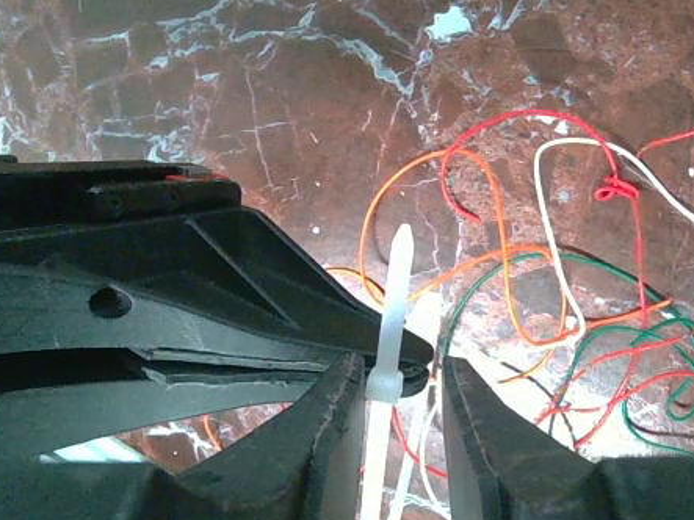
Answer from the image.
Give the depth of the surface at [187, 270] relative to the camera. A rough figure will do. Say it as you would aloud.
seventeen centimetres
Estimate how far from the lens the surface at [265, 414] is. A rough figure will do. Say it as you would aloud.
thirty-eight centimetres
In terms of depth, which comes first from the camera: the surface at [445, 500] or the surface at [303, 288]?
the surface at [303, 288]
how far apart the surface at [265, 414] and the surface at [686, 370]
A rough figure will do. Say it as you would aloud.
twenty-four centimetres
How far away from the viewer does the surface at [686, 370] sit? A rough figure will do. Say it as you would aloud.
twenty-six centimetres
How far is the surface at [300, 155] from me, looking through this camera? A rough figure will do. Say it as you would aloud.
thirty-three centimetres
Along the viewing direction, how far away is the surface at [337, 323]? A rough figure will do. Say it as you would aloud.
sixteen centimetres
